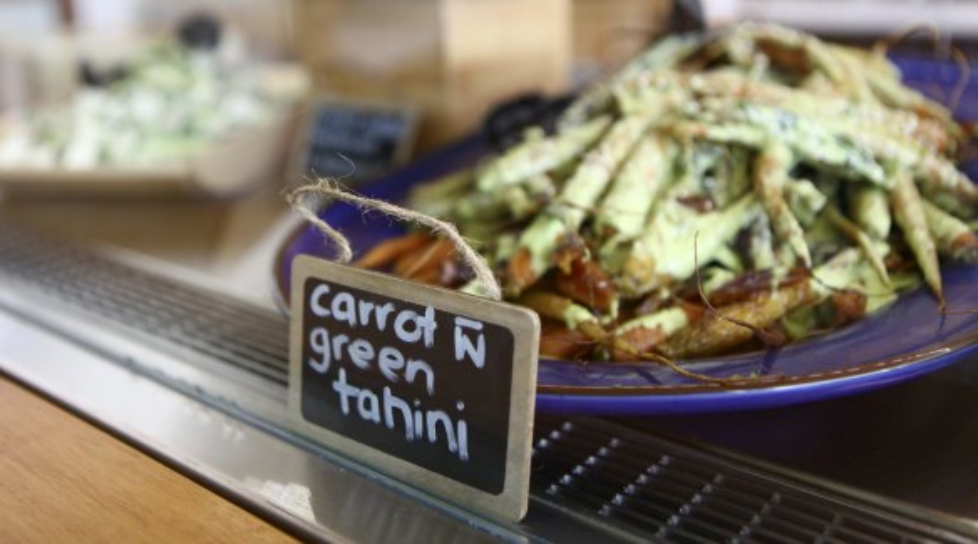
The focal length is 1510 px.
### Find the depth of the wooden frame of sign at 416,384.
1: 270 millimeters
2: 505 millimeters
2

### Which is farther away in this picture, the twine string or pixel 876,410?
1: pixel 876,410
2: the twine string
1

### Guess how far pixel 697,384 is from the lens.
1: 277 millimeters
2: 508 millimeters
2

### What's the depth of pixel 253,387 in this frame?
1: 605 millimeters
2: 1122 millimeters
3: 326 millimeters
1

### In three-dimensional space, how far apart are the twine string at 392,213 and the wooden frame of sign at 416,384?
1: 112 millimeters
2: 30 millimeters
3: 58 millimeters
3

